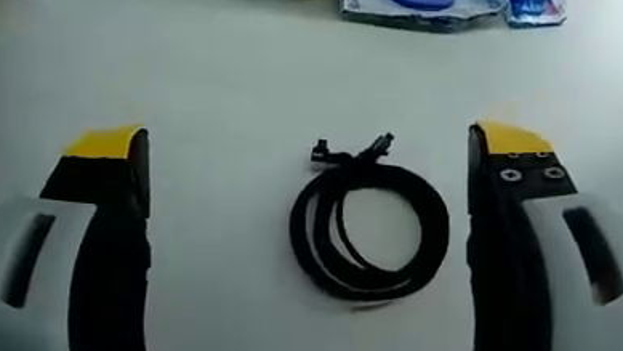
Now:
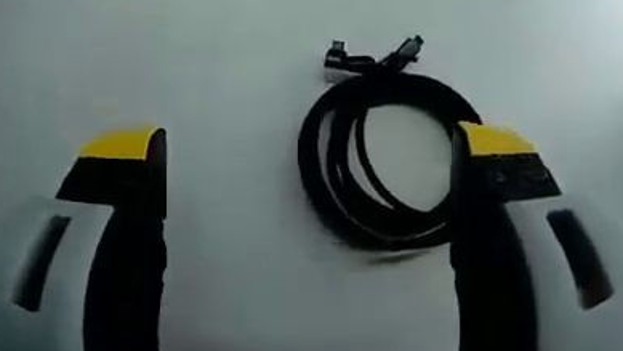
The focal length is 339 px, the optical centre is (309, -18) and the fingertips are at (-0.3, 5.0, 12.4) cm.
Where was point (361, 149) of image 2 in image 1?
[340, 225]
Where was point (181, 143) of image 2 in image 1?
[180, 217]
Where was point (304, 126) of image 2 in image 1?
[294, 208]
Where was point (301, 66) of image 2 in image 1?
[290, 159]
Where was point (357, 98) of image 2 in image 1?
[338, 184]
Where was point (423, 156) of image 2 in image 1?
[394, 230]
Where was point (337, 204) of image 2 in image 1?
[322, 268]
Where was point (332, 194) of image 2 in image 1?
[318, 261]
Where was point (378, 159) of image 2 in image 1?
[353, 233]
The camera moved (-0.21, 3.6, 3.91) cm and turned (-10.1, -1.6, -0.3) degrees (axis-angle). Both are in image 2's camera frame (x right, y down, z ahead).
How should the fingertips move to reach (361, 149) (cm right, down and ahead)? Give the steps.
Same point in image 1: (340, 225)
Lens distortion: too large to triangulate
Depth ≈ 15.7 cm
Right of the camera ≈ 2.7 cm
Down from the camera ≈ 8.6 cm
From the fingertips = (right, down, depth) - fingertips = (2.7, 8.6, 15.7) - (-0.3, 5.0, 12.4) = (3.0, 3.6, 3.3) cm
Would the fingertips close on that exact spot? no
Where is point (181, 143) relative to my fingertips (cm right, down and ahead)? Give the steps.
Same point in image 1: (180, 217)
Lens distortion: too large to triangulate
Depth ≈ 15.3 cm
Right of the camera ≈ -6.6 cm
Down from the camera ≈ 8.4 cm
From the fingertips = (right, down, depth) - fingertips = (-6.6, 8.4, 15.3) - (-0.3, 5.0, 12.4) = (-6.3, 3.4, 2.9) cm
Would the fingertips close on that exact spot? no
